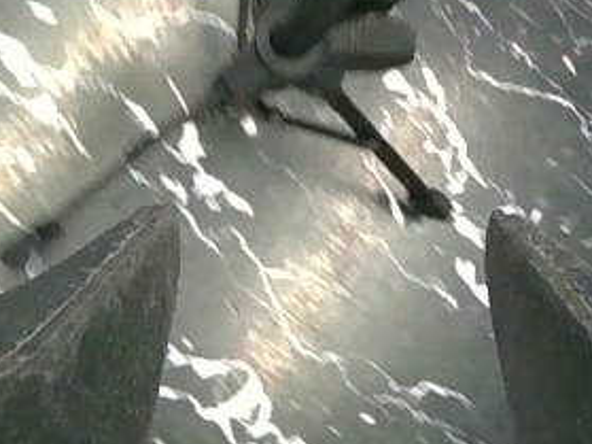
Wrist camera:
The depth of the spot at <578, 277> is 10.8 cm.
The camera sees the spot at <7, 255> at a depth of 32.6 cm.
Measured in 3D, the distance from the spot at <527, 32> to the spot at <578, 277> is 31.0 cm.
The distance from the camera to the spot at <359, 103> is 36.8 cm.
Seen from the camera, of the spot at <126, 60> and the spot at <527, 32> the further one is the spot at <527, 32>.
